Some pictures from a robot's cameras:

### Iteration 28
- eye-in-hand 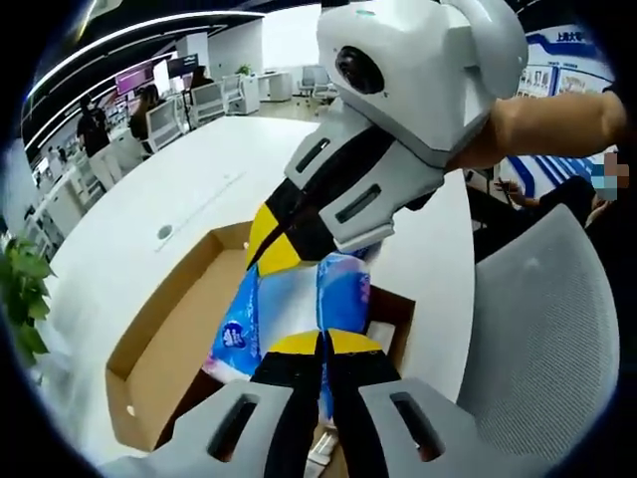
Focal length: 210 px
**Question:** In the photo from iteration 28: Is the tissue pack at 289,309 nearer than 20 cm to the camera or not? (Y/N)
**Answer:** Y

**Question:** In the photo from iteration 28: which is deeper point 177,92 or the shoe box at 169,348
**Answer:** point 177,92


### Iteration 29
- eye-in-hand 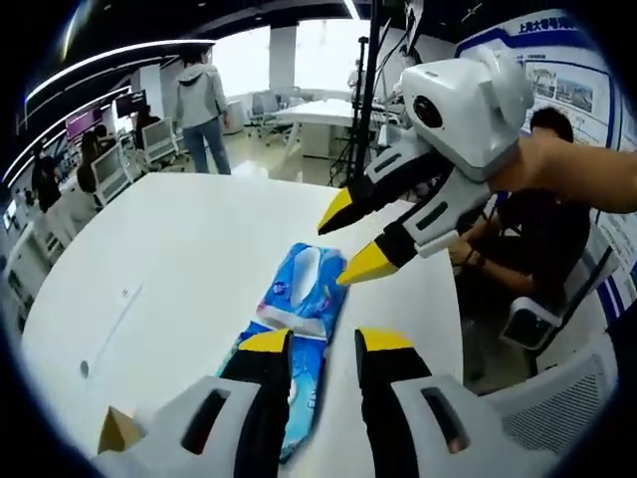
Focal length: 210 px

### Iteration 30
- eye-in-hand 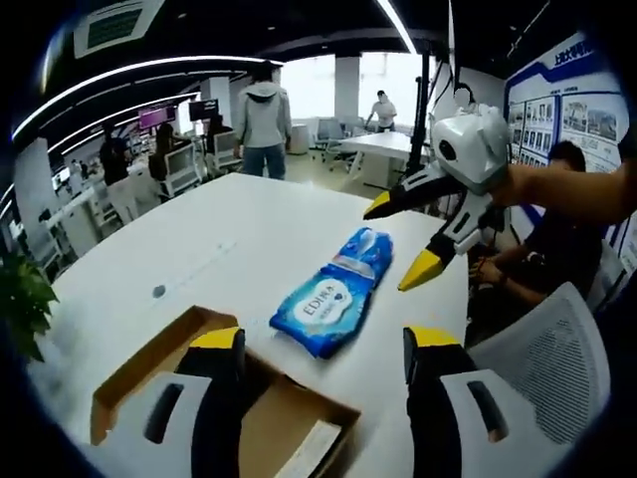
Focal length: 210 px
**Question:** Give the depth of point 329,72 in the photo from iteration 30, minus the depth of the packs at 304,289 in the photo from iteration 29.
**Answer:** 377.1 cm


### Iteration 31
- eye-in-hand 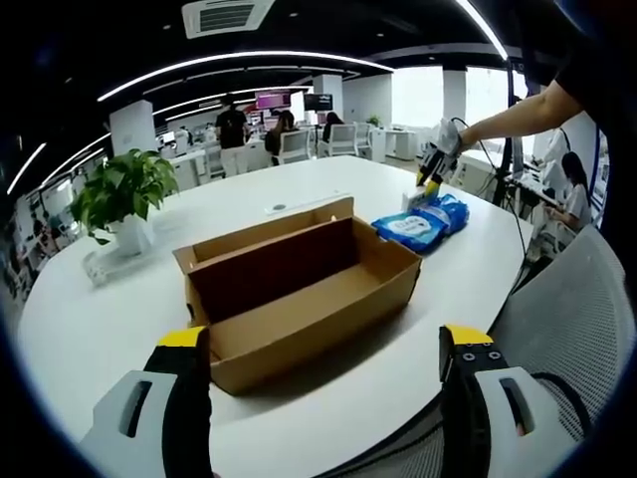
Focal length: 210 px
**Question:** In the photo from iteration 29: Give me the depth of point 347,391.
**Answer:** 20.6 cm

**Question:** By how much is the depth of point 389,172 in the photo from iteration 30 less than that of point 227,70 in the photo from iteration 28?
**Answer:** 116.6 cm

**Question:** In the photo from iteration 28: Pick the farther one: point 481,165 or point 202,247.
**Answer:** point 202,247

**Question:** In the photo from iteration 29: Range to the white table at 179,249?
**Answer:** 36.6 cm

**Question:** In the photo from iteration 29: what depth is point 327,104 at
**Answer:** 236.0 cm

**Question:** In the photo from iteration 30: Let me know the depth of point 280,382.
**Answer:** 23.7 cm

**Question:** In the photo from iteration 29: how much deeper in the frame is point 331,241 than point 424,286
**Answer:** 7.6 cm

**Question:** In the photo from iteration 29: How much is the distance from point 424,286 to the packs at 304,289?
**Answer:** 21.4 cm

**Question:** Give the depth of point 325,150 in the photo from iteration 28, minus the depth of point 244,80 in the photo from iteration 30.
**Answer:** -475.0 cm

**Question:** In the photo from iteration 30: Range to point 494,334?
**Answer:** 55.4 cm

